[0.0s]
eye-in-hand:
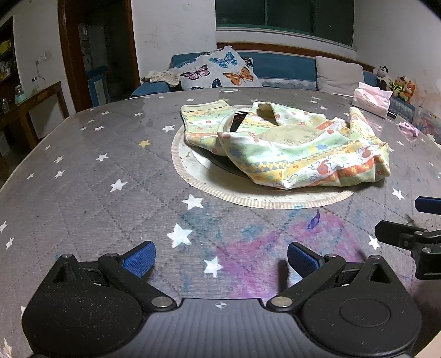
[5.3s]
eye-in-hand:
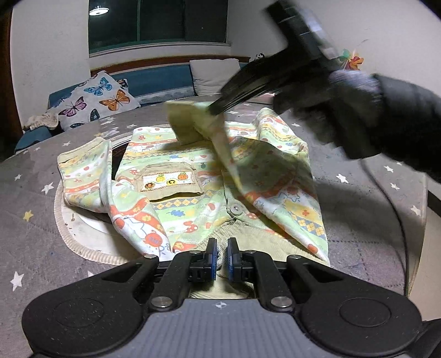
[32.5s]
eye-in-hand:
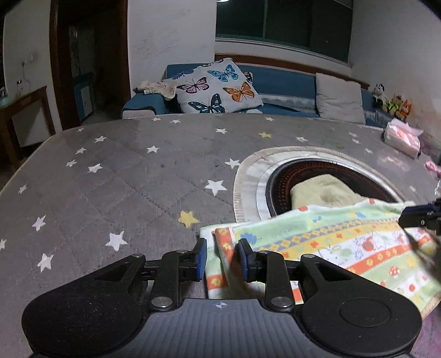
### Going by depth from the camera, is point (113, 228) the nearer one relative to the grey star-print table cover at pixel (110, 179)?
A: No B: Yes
B

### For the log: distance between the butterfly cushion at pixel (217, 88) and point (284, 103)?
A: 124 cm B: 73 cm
B

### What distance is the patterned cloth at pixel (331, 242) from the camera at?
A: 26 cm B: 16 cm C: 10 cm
B

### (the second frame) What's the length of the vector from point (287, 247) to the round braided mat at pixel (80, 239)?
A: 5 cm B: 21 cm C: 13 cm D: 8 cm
B

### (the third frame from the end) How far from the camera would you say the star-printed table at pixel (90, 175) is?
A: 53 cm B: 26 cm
B

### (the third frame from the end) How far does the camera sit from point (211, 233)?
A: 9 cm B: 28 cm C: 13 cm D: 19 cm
D

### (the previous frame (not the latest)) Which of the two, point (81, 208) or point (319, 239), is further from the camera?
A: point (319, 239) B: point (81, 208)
B

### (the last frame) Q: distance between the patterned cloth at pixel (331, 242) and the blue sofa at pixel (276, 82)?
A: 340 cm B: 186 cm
B

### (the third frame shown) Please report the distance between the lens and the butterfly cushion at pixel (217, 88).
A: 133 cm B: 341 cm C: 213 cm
A

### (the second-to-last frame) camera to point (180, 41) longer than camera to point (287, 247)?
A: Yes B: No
A

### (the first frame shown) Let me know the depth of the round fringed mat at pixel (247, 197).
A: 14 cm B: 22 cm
B

